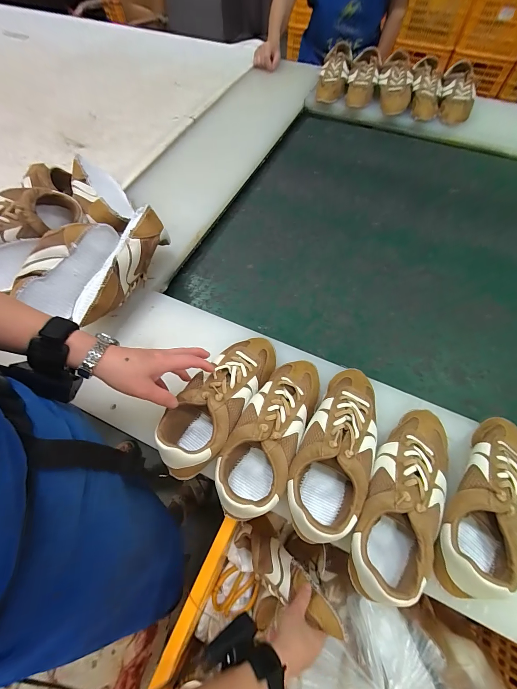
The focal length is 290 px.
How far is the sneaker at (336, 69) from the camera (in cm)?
94.3
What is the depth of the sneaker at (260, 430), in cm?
40.7
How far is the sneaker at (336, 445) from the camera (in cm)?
39.2
